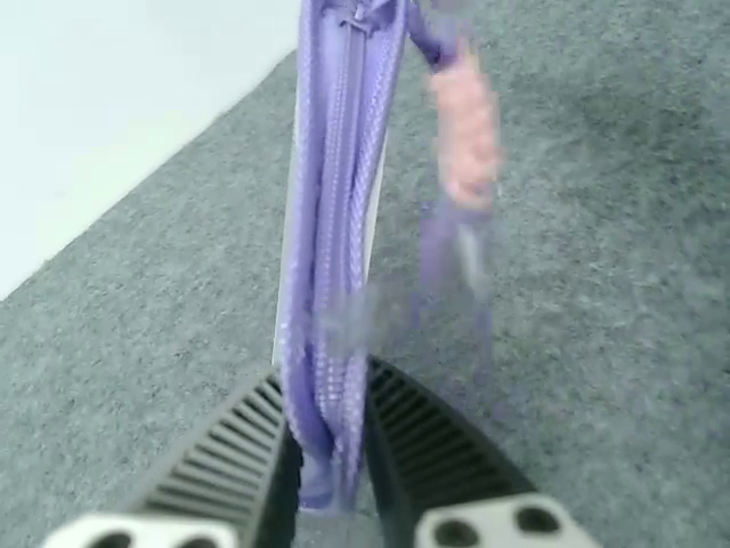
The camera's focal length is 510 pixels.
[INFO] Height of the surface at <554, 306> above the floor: 0 cm
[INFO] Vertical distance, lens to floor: 25 cm
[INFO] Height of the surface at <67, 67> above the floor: 11 cm
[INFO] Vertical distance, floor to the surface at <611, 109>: 0 cm
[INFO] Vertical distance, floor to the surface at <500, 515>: 17 cm
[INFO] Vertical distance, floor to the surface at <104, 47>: 11 cm
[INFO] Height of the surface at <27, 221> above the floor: 4 cm
